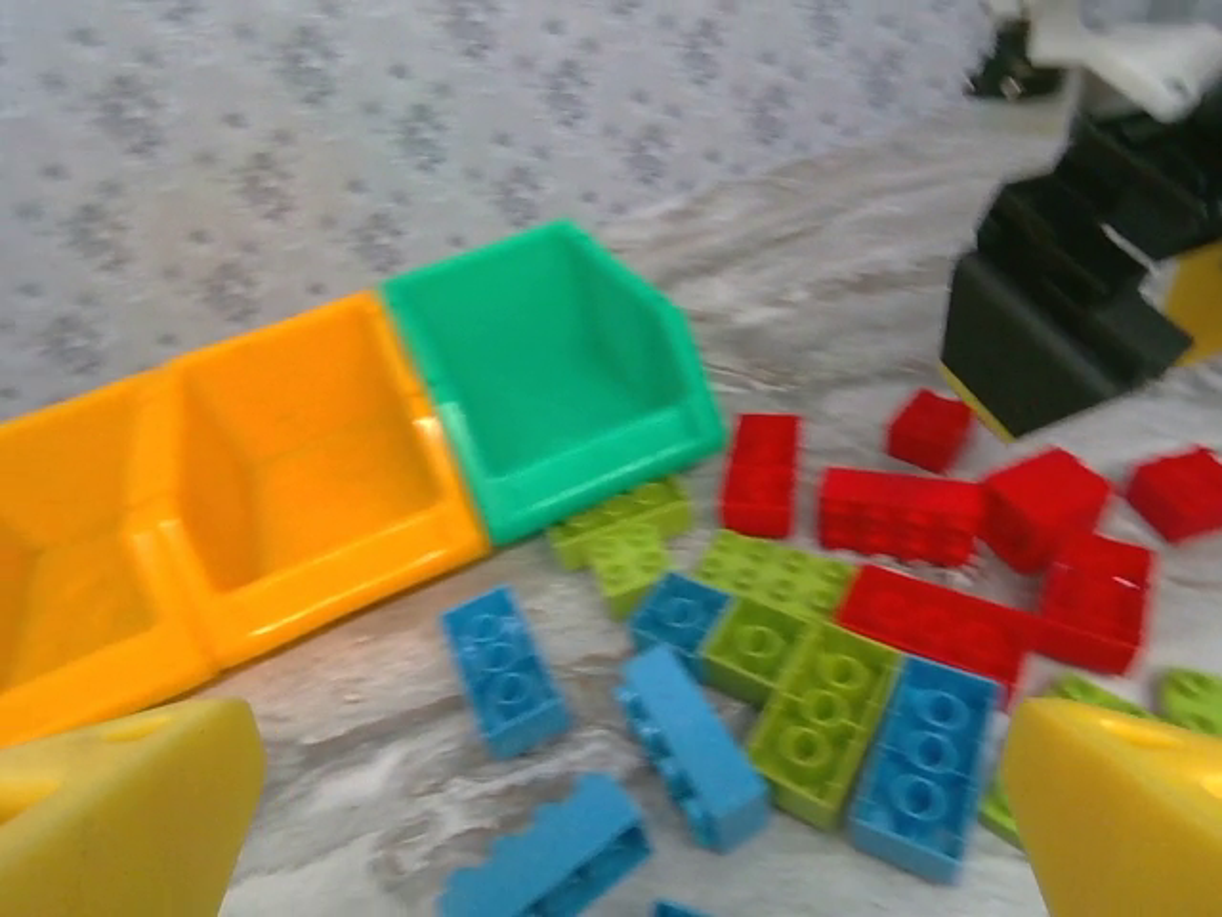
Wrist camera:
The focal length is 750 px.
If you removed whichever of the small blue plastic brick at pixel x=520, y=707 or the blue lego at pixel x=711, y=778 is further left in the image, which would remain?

the blue lego

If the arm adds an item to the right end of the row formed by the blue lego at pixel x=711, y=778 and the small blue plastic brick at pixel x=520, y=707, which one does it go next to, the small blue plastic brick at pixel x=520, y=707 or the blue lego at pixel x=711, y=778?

the blue lego

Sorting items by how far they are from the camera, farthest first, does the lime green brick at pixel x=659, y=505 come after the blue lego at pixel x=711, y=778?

no

